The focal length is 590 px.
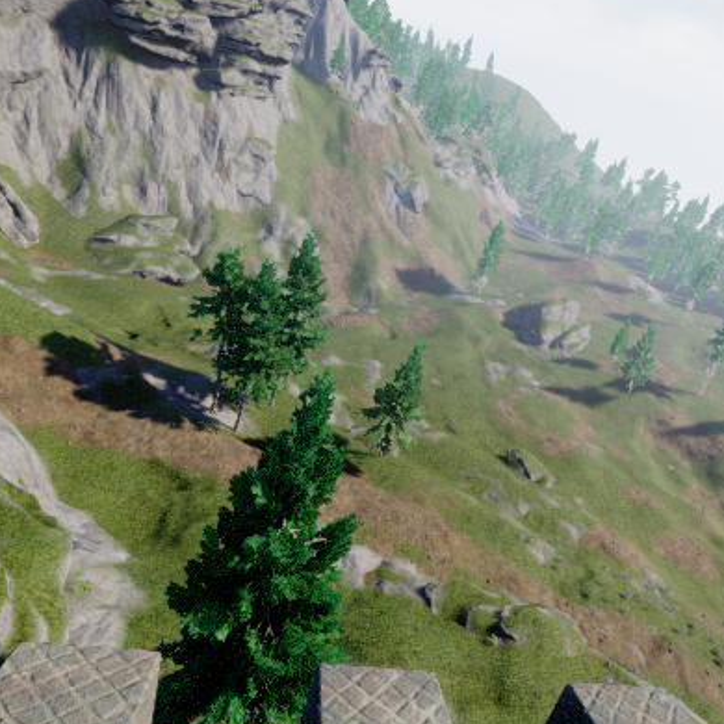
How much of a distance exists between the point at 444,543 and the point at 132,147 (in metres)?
60.3

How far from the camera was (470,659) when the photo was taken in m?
28.5

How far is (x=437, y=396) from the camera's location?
219ft

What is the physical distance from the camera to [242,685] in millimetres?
16199

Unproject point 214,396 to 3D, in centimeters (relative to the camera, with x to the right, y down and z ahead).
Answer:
(-1022, 205, 4536)

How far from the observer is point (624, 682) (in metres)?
30.0

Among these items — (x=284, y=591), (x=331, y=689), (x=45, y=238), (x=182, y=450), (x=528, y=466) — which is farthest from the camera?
(x=45, y=238)

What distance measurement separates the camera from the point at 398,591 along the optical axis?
109ft

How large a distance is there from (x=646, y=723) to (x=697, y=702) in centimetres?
3729

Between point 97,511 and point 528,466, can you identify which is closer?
point 97,511

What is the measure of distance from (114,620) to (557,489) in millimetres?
41067

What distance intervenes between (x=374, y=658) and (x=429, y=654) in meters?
2.56

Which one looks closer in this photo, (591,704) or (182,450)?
(591,704)

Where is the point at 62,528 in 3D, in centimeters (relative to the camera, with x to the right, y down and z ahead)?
(-1073, 578, 2474)

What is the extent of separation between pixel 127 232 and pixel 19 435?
42.8m

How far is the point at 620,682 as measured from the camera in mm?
29950

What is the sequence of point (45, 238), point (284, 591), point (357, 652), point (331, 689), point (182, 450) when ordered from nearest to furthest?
point (331, 689)
point (284, 591)
point (357, 652)
point (182, 450)
point (45, 238)

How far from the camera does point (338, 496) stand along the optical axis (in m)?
41.4

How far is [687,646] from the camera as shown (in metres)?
39.6

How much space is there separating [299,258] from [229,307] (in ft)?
21.0

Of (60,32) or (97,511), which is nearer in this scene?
(97,511)

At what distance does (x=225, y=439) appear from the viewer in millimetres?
42415

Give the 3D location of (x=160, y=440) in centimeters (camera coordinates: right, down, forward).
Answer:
(-1218, 449, 4030)
